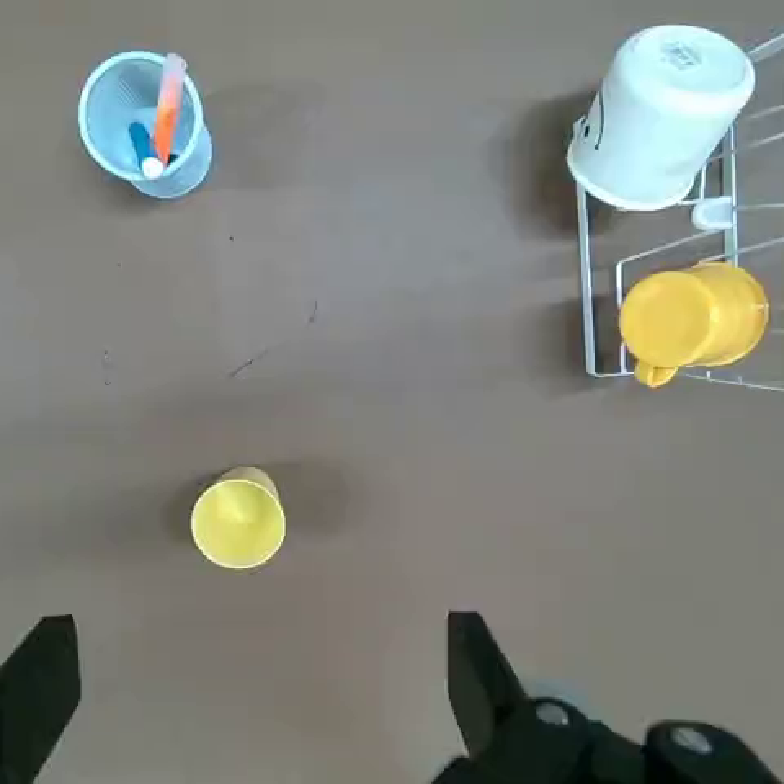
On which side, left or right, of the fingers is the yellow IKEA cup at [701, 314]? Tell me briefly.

Right, as far as I can tell.

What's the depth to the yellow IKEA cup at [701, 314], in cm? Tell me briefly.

Roughly 40.9cm.

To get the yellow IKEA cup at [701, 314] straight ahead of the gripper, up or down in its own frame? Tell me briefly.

It's up in the gripper's frame.

